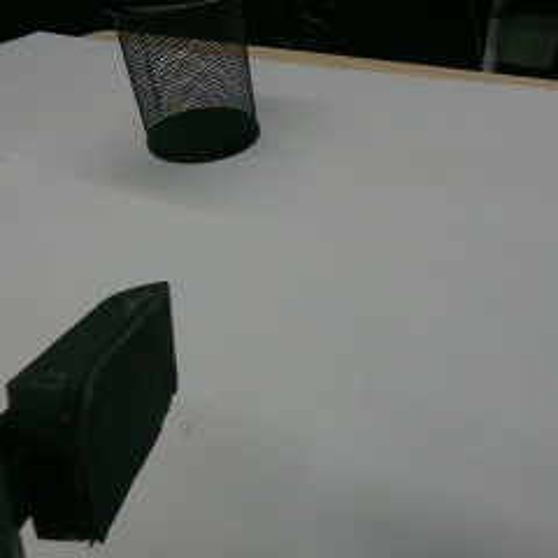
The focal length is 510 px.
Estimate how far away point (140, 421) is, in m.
0.081
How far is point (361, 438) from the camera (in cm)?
18.5
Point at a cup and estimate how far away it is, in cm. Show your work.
Position in the image: (187, 80)
Edges: (134, 89), (249, 72)
Size in pixels = sqrt((249 - 134)^2 + (89 - 72)^2) = 116 px
Actual size ≈ 7.5 cm
Depth = focal length * actual size / size in pixels = 510 * 7.5 / 116 = 33.0 cm
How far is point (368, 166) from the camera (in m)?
0.334
